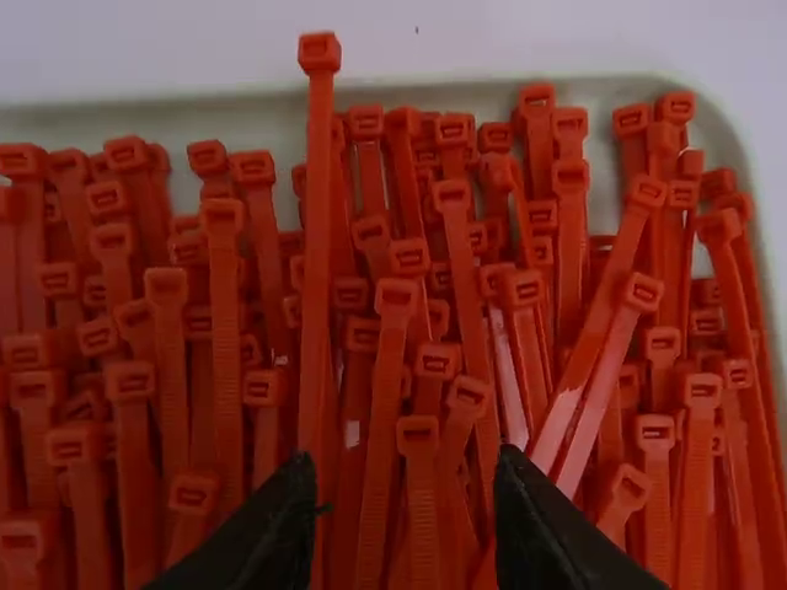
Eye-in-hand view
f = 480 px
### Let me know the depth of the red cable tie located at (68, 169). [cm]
12.0 cm.

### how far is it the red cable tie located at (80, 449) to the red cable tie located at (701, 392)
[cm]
14.3 cm.

